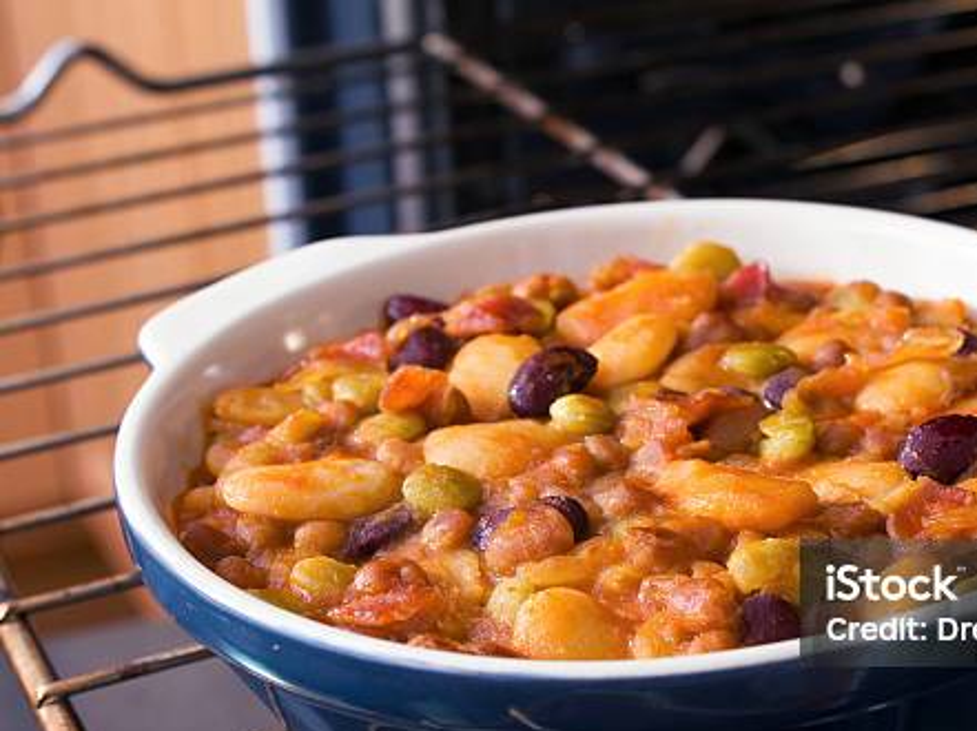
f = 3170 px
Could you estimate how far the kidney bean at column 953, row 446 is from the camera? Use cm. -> 56.9 cm.
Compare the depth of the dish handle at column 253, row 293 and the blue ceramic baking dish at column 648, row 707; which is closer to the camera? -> The blue ceramic baking dish.
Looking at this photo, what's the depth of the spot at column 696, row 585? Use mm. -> 536 mm.
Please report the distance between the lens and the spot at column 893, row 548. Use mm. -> 549 mm.
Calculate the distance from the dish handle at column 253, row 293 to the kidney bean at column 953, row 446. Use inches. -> 6.1 in.
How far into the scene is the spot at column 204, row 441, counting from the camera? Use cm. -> 61.2 cm.
